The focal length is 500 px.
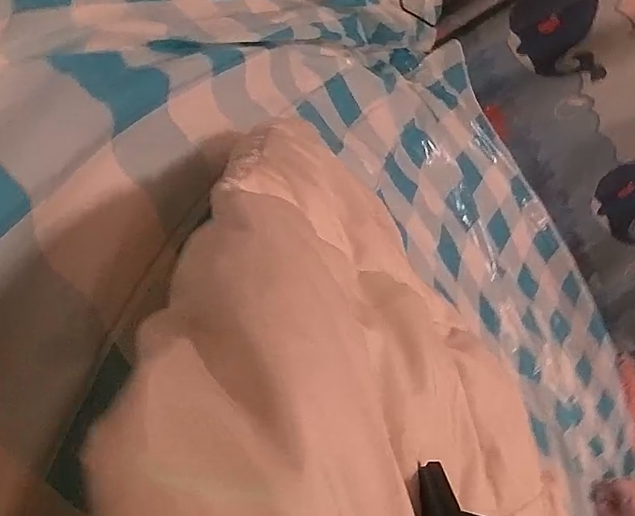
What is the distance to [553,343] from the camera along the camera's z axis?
76.7 cm

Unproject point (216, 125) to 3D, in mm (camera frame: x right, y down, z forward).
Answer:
(-52, -70, 251)

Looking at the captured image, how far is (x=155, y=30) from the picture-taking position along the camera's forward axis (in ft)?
0.819

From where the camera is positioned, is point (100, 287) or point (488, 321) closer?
point (100, 287)

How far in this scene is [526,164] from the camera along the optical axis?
1063mm

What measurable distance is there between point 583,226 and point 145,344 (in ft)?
4.017

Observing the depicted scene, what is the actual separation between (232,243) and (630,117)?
1.133m

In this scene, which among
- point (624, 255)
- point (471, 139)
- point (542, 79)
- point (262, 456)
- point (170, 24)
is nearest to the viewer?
point (262, 456)

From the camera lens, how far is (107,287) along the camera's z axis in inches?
5.79

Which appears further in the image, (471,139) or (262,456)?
(471,139)

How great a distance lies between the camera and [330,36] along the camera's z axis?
49.9 centimetres

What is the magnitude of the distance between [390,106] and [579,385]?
0.597 meters

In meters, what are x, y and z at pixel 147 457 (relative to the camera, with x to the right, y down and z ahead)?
(-0.027, 0.031, 0.071)

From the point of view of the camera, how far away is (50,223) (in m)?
0.133

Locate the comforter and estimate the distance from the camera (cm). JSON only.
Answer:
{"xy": [266, 406], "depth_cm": 8.6}

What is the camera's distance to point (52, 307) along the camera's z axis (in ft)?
0.414

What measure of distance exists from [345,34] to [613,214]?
0.869 meters

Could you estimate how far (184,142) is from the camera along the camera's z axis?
0.218m
